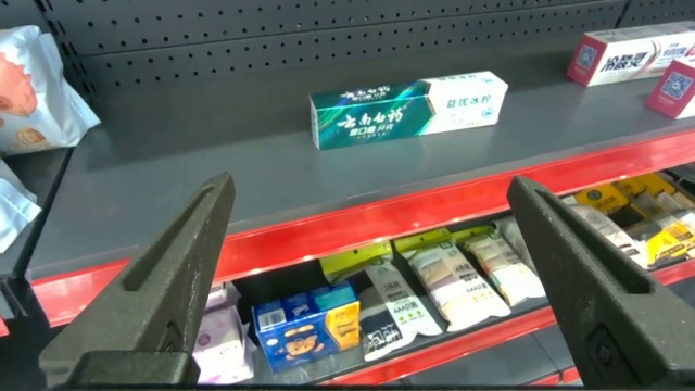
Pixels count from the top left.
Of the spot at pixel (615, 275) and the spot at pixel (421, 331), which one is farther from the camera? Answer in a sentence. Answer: The spot at pixel (421, 331) is further away.
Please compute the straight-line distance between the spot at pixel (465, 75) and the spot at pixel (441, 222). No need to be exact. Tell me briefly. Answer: roughly 7 inches
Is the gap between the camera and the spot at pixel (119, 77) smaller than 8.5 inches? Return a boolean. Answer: False
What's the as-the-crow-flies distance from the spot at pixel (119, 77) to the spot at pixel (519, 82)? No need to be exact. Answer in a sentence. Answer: I'd say 22 inches.
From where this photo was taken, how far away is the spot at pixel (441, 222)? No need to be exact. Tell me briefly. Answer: Somewhere near 14 inches.
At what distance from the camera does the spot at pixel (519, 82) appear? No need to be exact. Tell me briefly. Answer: Approximately 20 inches.
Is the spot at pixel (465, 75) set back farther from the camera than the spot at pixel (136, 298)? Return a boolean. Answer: True
